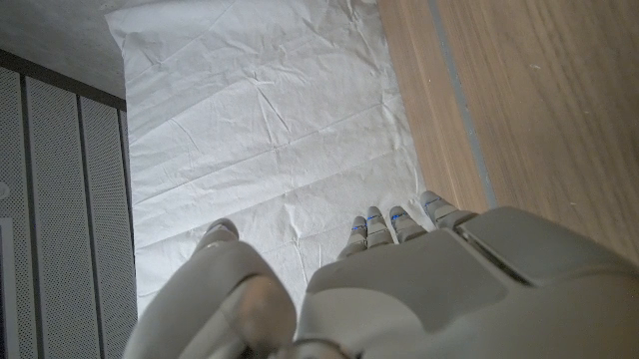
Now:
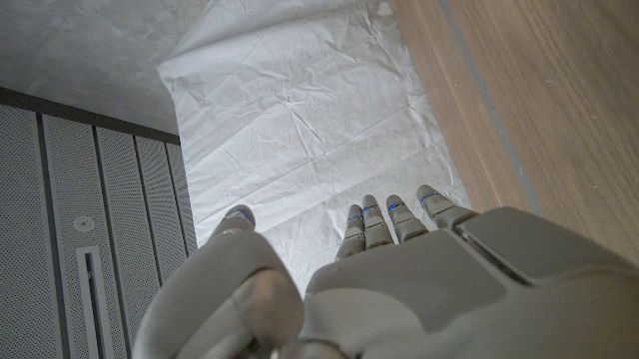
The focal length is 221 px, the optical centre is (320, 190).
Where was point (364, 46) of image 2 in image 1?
[343, 32]
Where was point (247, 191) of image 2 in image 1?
[198, 174]
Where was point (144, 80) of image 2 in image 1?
[94, 31]
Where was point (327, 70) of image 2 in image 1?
[301, 51]
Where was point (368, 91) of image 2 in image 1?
[343, 81]
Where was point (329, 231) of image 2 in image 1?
[285, 227]
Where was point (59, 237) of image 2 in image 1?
out of view
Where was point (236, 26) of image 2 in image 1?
out of view
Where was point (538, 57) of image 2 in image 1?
[525, 34]
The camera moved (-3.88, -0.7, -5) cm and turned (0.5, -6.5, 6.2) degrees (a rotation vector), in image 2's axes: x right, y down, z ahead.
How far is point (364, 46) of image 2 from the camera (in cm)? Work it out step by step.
In image 1: (343, 32)
Lens distortion: small, but non-square pixels can throw off triangulation
Depth ≈ 59.2 cm
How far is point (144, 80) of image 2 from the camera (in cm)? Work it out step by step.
In image 1: (94, 31)
Lens distortion: small, but non-square pixels can throw off triangulation
Depth ≈ 121.6 cm
